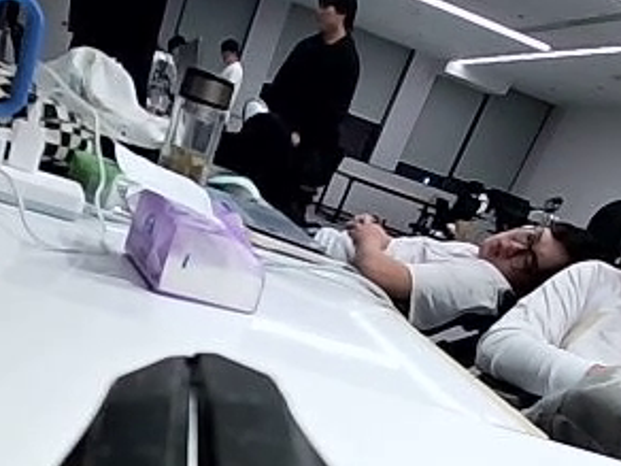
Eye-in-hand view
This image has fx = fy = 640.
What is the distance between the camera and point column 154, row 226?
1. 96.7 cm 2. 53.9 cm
2. 53.9 cm
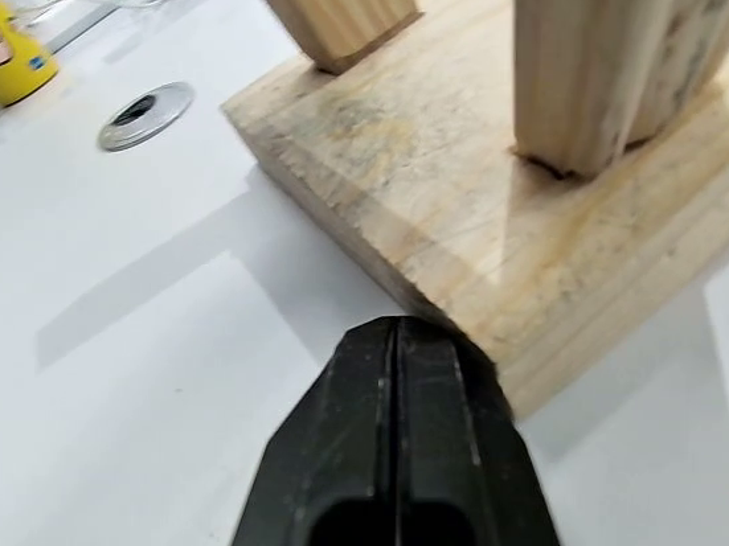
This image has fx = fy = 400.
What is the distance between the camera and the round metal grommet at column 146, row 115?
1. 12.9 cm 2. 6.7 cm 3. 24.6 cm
3. 24.6 cm
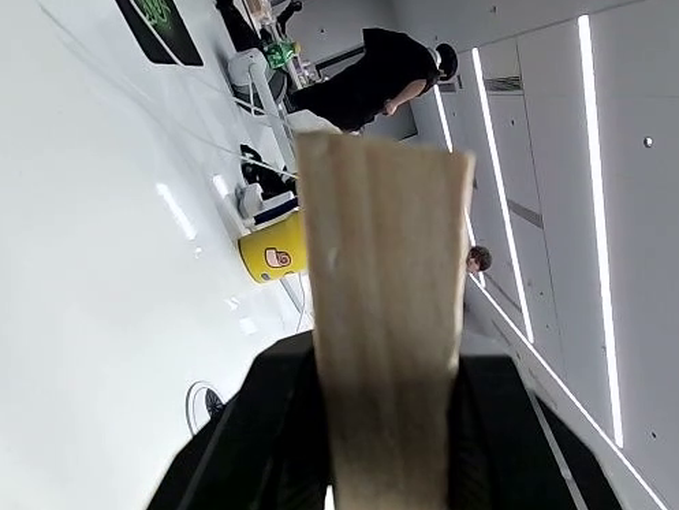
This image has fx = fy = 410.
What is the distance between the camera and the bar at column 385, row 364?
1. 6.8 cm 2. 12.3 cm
1. 6.8 cm
